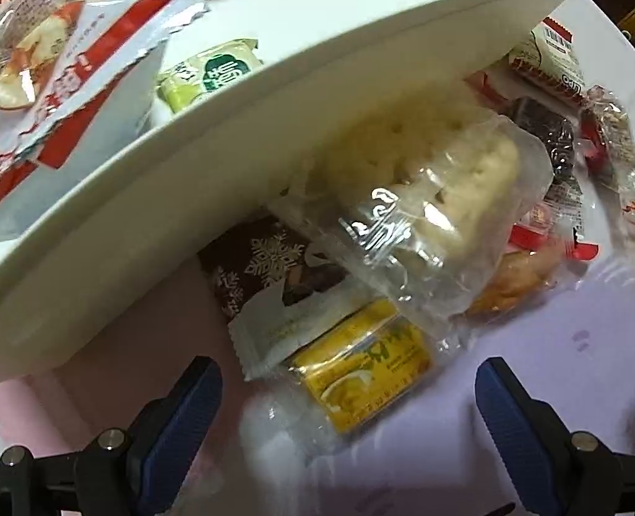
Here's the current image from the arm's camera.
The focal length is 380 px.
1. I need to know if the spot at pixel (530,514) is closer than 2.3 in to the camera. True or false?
false
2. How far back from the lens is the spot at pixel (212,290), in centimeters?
Estimated at 12.8 cm.
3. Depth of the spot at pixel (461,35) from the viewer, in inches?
It's 3.9 in away.
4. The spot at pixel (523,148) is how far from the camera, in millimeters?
About 115 mm.
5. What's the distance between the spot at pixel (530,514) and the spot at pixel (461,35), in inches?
Just about 7.8 in.
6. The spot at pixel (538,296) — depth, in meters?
0.151 m or so.
